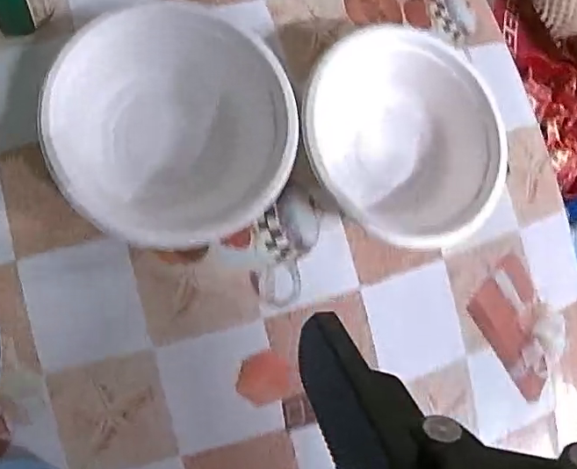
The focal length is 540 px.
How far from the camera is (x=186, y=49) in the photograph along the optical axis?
28.2cm

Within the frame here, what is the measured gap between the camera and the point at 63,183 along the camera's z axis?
233mm

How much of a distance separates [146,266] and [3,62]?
0.15m

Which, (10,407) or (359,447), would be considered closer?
(359,447)

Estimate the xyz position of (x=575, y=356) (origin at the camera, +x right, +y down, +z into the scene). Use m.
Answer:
(0.216, 0.090, 0.351)

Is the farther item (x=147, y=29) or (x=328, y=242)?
(x=328, y=242)

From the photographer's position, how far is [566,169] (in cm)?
57.0

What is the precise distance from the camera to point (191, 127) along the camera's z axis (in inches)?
11.95

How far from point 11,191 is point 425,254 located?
25.0 cm

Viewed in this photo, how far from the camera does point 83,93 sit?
260 millimetres

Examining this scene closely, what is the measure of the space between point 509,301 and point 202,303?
0.667 ft

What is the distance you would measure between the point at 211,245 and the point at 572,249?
0.26 m

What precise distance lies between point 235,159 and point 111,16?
104 millimetres

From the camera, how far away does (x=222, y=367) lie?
0.29m

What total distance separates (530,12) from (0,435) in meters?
0.74

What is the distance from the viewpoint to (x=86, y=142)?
265 millimetres

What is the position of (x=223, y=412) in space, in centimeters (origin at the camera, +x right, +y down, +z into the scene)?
(-3.2, 9.9, 28.7)

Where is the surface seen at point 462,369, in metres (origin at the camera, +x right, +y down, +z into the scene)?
(0.115, 0.086, 0.329)

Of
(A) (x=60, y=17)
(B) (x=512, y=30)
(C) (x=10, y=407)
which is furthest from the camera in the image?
(B) (x=512, y=30)

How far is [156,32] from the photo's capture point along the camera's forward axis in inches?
10.63

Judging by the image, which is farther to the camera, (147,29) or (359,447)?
(147,29)

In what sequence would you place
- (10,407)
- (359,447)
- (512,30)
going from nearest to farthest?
(359,447) < (10,407) < (512,30)

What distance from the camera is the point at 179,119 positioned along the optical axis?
30.2 centimetres
